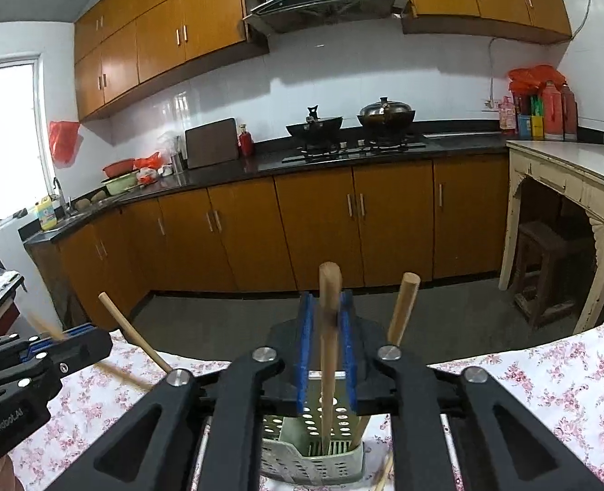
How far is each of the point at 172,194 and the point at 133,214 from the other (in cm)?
40.6

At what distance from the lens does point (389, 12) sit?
121.7 cm

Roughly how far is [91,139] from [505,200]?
3.08 m

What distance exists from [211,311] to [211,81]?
1.59 meters

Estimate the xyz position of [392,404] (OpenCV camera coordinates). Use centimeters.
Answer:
(2.3, 4.3, 6.4)

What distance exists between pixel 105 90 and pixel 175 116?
656 millimetres

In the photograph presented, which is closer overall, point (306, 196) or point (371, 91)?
point (306, 196)

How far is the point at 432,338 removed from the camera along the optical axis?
1.15 m

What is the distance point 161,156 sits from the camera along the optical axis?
6.455 ft

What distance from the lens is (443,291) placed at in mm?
1412

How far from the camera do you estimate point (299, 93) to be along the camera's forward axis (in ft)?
5.43

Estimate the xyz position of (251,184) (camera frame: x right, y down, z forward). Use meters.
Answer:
(-0.257, -0.304, 1.385)

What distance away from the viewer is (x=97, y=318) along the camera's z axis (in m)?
1.39

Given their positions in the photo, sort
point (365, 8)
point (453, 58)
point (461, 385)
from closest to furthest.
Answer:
1. point (461, 385)
2. point (365, 8)
3. point (453, 58)

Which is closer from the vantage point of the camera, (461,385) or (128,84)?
(461,385)

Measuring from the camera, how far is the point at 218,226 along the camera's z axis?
1532 mm

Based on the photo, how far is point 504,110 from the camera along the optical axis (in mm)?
1324

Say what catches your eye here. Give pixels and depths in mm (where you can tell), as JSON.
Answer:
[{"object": "upright wooden handle", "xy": [329, 343]}, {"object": "utensil holder", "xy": [313, 457], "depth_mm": 189}]
